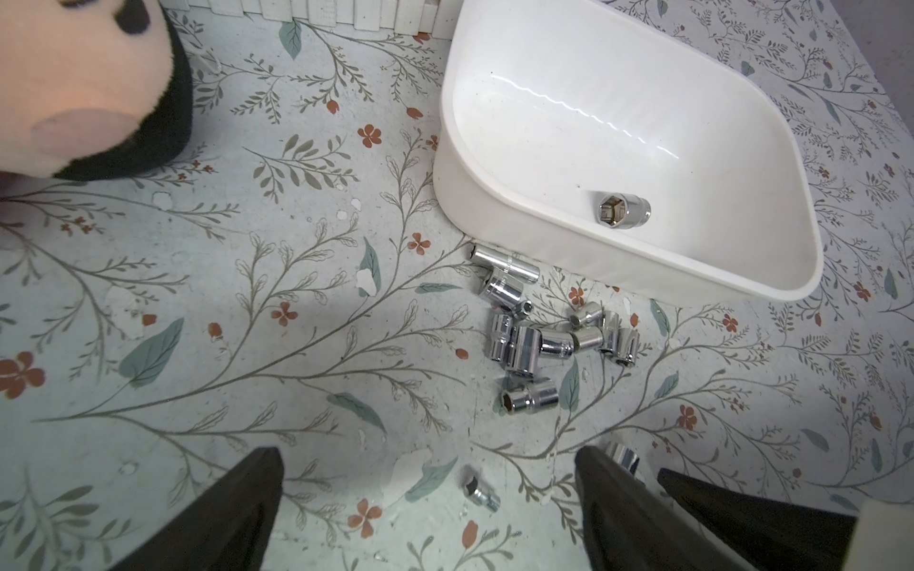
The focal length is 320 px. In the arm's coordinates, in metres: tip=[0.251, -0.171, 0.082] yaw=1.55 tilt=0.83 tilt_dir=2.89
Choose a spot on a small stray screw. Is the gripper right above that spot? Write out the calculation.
Small stray screw: at (477, 489)
Going straight down, the gripper lands at: (399, 436)
Offset right in the image ≈ 0.041 m
Offset up in the image ≈ -0.025 m
Image right, in the arm's axes = (cos(yaw), sin(yaw)) = (cos(1.55), sin(1.55)) = (0.021, 1.000)
Image up, in the arm's axes = (-sin(yaw), cos(yaw)) = (-1.000, 0.021)
Move = offset right * image right + offset up * image up = 0.041 * (0.021, 1.000) + (-0.025) * (-1.000, 0.021) = (0.026, 0.040) m
Goal = tip + move = (0.251, -0.171) + (0.026, 0.040) = (0.277, -0.131) m
Distance to move = sqrt(0.026^2 + 0.040^2) = 0.048 m
Lined up (within 0.02 m)? 0.048 >= 0.02, so no
